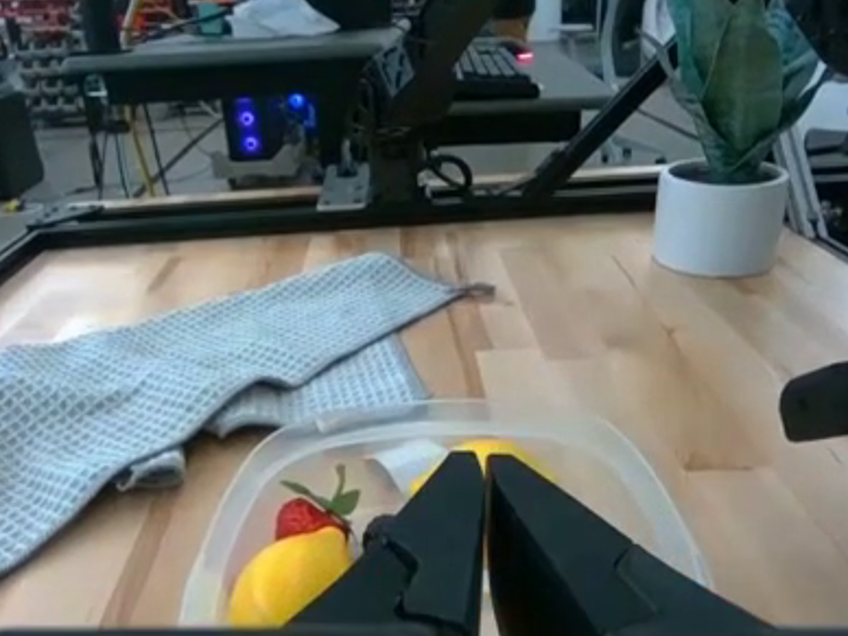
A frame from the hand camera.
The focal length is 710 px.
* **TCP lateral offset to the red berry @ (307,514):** Left by 0.055 meters
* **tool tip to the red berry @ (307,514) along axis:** 0.151 meters
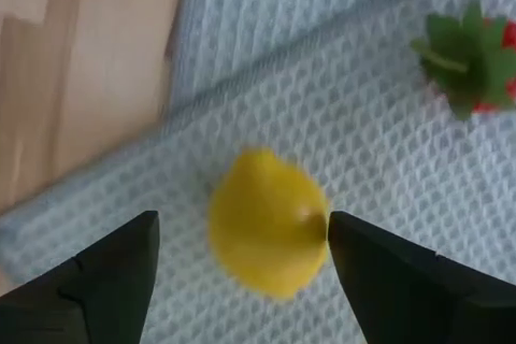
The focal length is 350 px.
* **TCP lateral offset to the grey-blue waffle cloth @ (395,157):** Right by 0.071 meters
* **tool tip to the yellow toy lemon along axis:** 0.010 meters
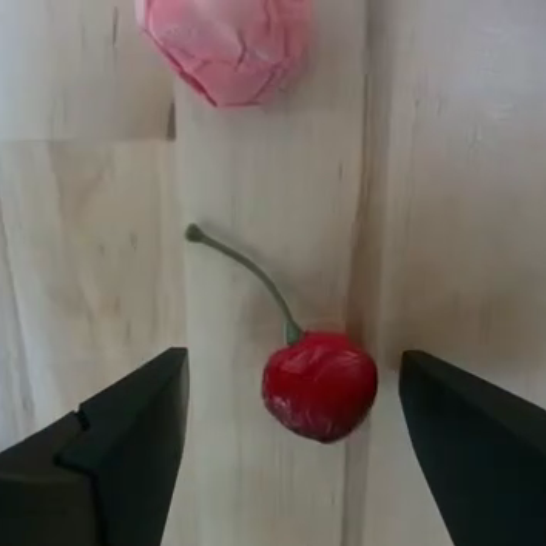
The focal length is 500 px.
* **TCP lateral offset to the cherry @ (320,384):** Right by 0.004 meters
